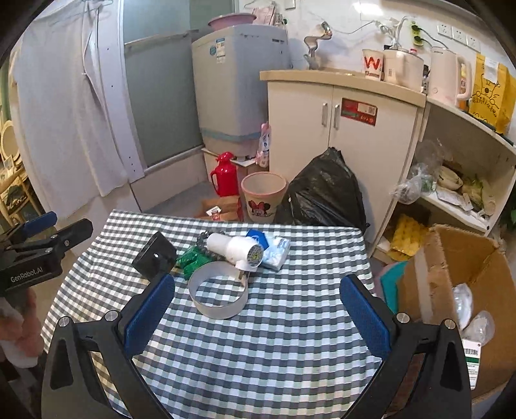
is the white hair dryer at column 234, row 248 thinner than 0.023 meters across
no
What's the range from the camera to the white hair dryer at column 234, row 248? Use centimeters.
Roughly 27.2 centimeters.
